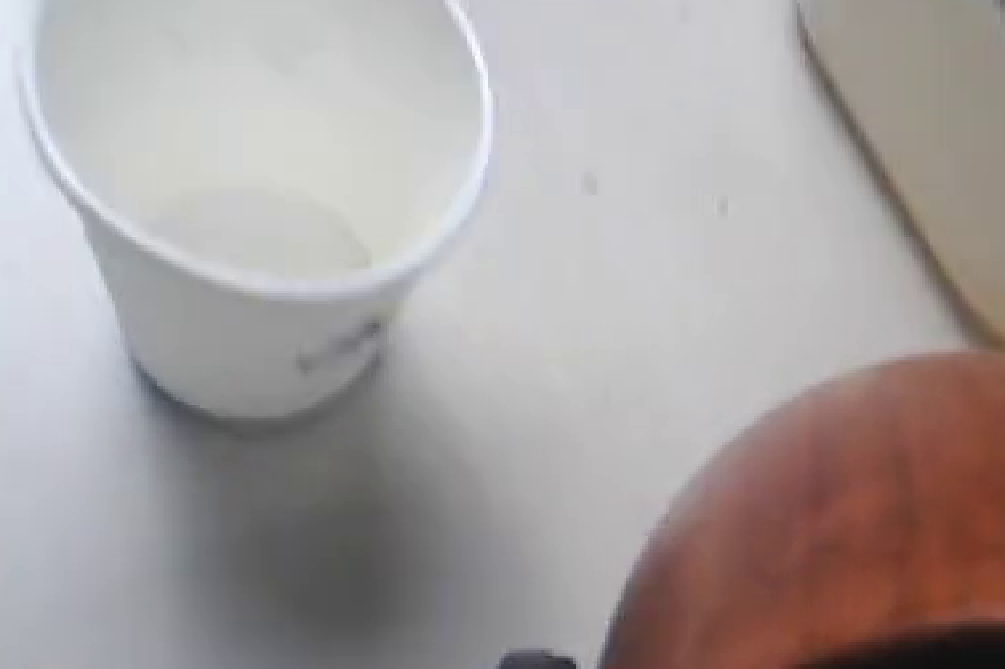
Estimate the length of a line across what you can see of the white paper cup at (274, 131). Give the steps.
Real size ~ 7.0 cm
Endpoints: (84, 216), (476, 42)
Size in pixels = sqrt((476 - 84)**2 + (216 - 42)**2) = 429 px
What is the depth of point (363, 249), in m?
0.295
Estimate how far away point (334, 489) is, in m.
0.278
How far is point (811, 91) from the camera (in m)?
0.353
